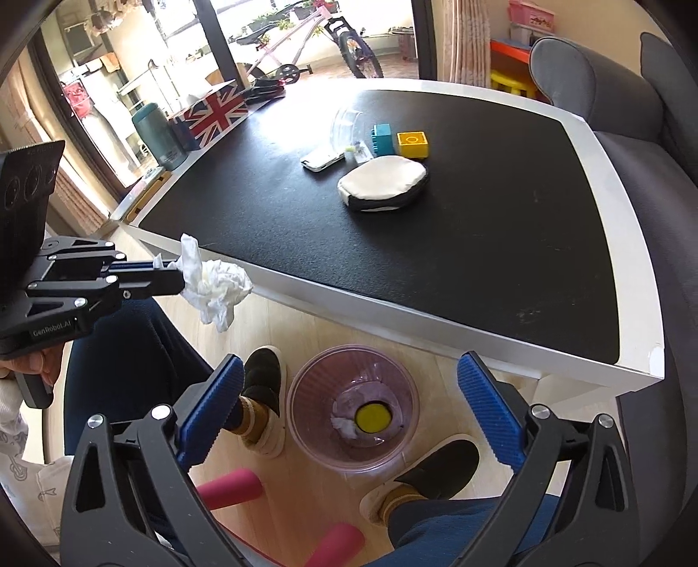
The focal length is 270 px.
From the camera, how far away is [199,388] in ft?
0.26

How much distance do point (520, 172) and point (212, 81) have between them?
1.76m

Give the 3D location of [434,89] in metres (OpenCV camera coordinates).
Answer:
(0.169, -0.381, 0.411)

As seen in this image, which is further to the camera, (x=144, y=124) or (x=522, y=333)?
(x=144, y=124)

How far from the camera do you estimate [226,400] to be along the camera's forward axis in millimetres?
87

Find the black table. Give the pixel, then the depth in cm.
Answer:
(479, 244), 20.7 cm

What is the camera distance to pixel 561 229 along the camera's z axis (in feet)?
0.65

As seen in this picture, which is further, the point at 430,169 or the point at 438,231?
the point at 430,169

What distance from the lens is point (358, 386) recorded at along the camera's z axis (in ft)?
1.90

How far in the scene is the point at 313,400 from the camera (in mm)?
479

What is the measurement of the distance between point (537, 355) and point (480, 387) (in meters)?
0.12

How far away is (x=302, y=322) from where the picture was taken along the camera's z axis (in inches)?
27.85

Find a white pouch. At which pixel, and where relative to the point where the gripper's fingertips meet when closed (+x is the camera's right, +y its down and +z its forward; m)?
[381,183], offset (0.030, -0.129, 0.109)

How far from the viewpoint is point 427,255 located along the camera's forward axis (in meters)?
0.21

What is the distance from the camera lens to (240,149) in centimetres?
39.3

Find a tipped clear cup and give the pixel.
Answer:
[347,126]

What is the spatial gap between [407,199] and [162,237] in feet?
1.08

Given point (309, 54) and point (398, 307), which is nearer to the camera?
point (398, 307)

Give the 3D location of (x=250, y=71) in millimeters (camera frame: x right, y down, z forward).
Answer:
(-600, -1289, 1178)

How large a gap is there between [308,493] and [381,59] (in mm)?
3185

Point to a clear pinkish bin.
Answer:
(352, 410)
